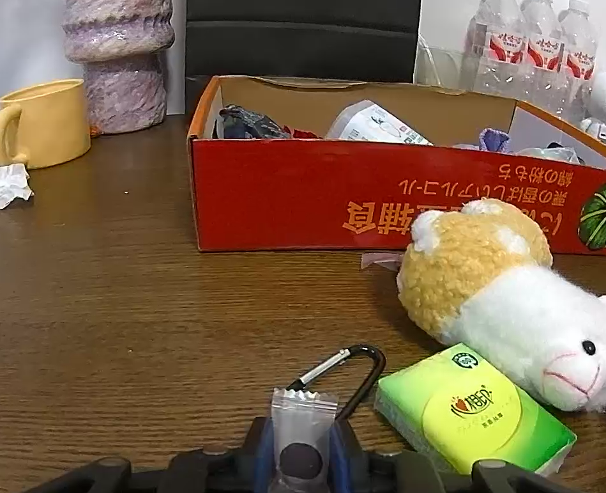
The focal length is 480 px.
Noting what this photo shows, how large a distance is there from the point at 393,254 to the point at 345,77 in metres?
0.300

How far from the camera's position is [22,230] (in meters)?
0.316

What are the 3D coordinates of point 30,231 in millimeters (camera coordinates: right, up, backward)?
(-201, 17, -314)

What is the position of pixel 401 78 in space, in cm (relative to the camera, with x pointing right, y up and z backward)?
(11.1, 19.5, -51.7)

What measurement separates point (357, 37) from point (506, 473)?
50.1 cm

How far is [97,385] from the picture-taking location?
188 mm

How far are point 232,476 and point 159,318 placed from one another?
0.151m

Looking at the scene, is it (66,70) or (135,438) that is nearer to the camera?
(135,438)

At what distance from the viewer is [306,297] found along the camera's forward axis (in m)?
0.252

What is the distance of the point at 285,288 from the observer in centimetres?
25.8

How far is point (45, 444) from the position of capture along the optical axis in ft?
0.514

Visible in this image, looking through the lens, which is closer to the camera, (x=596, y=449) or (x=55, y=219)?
(x=596, y=449)

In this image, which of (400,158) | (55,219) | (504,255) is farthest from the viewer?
(55,219)

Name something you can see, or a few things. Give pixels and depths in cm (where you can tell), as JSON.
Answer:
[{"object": "green tissue pack", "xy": [477, 422], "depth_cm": 15.2}, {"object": "clear sweet packet", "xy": [298, 419]}, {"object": "black carabiner", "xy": [359, 371], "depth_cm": 20.2}, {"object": "purple vase", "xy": [116, 26], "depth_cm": 46.0}, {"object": "yellow mug", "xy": [39, 124], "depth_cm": 41.4}]

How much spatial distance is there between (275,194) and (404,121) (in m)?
0.271

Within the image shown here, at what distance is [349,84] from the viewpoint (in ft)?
1.514

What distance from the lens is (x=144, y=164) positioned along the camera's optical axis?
43.5 cm

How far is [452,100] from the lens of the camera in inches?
18.89
